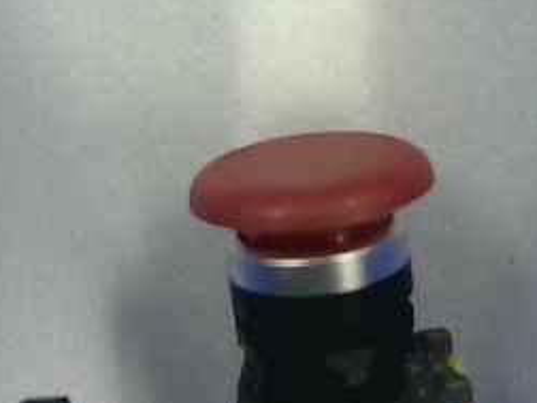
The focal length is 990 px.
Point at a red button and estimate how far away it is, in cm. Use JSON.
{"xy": [303, 197], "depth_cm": 14.9}
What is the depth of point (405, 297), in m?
0.157
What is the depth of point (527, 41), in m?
0.183
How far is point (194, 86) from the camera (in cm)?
18.3
